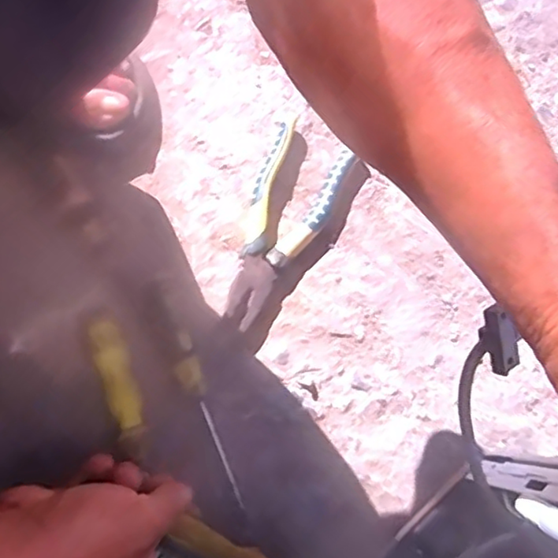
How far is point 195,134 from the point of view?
0.546m

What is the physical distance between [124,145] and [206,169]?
76mm

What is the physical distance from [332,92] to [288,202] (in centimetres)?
27.0

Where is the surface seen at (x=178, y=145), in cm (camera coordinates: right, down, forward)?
(-9.0, -12.0, 54.2)

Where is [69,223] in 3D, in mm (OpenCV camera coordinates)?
(-176, -47, 509)

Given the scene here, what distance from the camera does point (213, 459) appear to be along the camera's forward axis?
0.481m

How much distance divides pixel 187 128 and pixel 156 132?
2.9cm

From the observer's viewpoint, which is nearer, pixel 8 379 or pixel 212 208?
pixel 8 379

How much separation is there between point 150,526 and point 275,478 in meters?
0.152

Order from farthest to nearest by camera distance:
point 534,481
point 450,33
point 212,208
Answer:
point 212,208
point 534,481
point 450,33

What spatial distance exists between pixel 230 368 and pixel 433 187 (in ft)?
0.954

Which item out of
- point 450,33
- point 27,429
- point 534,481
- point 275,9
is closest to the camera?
point 450,33

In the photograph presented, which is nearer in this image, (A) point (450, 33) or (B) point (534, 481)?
(A) point (450, 33)

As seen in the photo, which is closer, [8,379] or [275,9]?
[275,9]

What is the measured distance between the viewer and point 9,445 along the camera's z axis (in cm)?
47.2

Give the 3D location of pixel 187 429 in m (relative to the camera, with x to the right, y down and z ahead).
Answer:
(-0.071, 0.115, 0.483)

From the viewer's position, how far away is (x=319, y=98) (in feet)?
0.931

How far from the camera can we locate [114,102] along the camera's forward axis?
1.667 ft

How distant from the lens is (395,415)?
20.24 inches

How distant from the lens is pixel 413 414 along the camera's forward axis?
515 millimetres

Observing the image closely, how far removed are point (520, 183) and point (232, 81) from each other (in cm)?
37.9

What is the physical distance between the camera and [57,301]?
0.492 metres

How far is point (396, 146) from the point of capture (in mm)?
266
